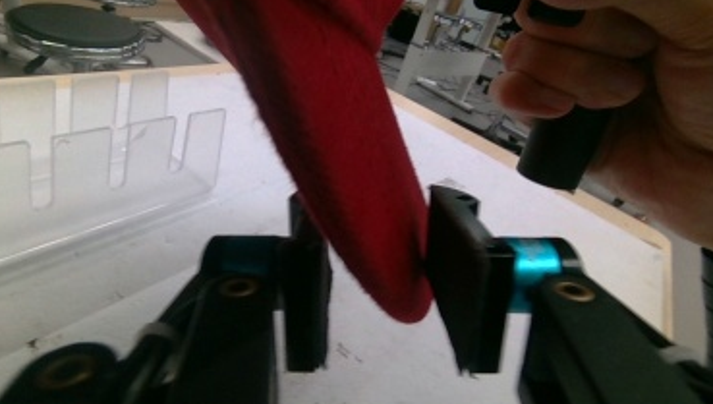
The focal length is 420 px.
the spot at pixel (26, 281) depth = 20 cm
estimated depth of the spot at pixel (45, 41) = 98 cm
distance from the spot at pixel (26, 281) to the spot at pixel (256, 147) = 21 cm
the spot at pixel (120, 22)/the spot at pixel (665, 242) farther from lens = the spot at pixel (120, 22)
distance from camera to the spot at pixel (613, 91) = 14 cm
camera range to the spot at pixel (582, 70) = 14 cm
